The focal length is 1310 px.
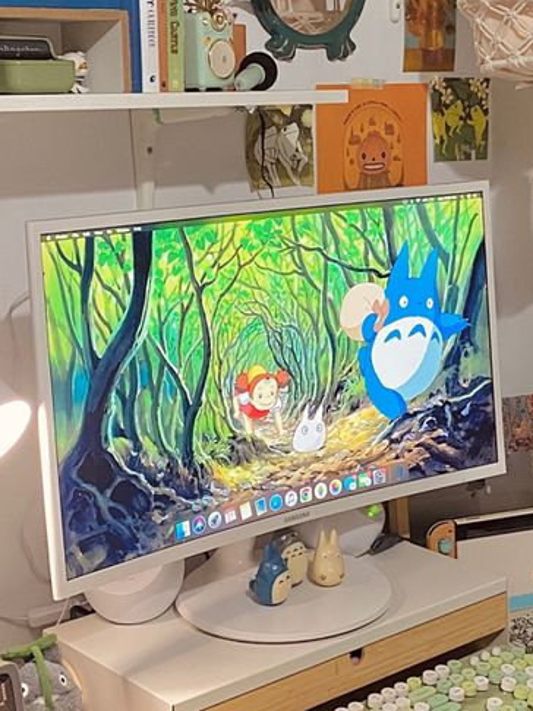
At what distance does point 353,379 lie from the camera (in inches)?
63.2

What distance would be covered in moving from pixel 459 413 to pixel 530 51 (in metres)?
0.48

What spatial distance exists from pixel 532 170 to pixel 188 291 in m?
0.85

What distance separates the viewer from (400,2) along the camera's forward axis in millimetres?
1958

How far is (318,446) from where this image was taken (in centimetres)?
159

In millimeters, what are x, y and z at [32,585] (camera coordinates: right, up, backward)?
(-299, -295, -1722)

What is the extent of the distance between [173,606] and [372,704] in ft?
0.88

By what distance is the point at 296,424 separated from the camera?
5.12 ft

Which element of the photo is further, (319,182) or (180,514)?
(319,182)

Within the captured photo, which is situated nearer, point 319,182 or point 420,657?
point 420,657

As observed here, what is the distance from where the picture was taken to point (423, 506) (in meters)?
1.86

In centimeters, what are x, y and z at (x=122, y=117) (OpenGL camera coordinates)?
(-19, 31, -171)

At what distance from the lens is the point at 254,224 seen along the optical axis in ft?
4.92

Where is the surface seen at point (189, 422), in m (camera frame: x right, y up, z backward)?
(-0.08, -0.07, -1.47)

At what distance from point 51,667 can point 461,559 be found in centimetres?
61

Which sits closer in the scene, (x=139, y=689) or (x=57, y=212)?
(x=139, y=689)

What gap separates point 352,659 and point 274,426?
28 centimetres

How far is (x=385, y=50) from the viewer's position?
1.96 meters

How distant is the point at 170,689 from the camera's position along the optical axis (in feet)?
4.56

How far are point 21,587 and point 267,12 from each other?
0.84 m

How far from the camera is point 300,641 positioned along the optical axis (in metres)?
1.49
